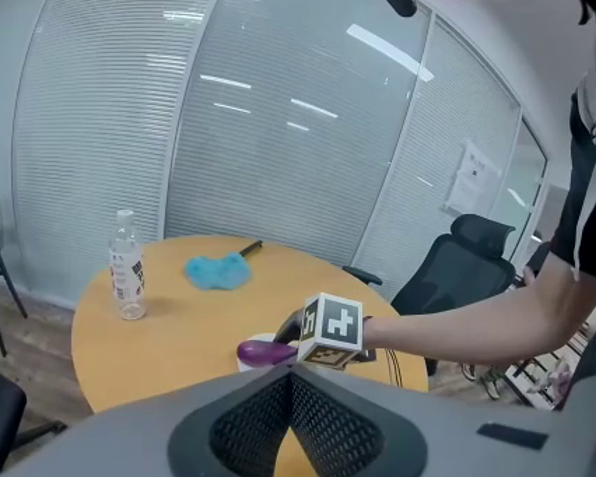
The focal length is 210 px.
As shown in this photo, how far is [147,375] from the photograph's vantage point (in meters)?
0.262

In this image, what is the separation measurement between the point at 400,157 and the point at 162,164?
1.223 metres

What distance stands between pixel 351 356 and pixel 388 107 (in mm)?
1204

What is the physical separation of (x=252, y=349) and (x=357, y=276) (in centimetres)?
86.6

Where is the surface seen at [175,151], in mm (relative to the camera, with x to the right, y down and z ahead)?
(-558, -413, 867)

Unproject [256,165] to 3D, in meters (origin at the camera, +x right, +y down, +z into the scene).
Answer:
(-0.192, -0.347, 0.971)

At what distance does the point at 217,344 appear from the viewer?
381mm

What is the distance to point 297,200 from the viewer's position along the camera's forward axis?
1071 millimetres

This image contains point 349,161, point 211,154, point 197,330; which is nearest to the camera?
point 197,330

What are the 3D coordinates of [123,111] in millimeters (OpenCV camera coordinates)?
(-789, -613, 734)

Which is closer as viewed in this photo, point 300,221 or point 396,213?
point 300,221

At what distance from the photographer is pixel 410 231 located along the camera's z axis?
50.46 inches

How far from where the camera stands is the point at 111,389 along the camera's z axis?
0.687ft

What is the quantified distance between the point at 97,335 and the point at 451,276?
4.126 feet

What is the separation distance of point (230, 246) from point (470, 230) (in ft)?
3.672

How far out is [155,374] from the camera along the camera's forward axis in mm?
271

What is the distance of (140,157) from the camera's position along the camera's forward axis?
82.7 cm

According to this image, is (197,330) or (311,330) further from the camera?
(197,330)

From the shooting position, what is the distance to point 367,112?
989 mm

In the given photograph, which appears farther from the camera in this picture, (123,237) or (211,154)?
(211,154)

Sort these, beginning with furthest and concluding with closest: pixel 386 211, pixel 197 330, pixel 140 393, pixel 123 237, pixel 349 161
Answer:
pixel 386 211
pixel 349 161
pixel 197 330
pixel 123 237
pixel 140 393

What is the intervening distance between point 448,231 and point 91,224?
2231 millimetres

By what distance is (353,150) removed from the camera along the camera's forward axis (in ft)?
3.413
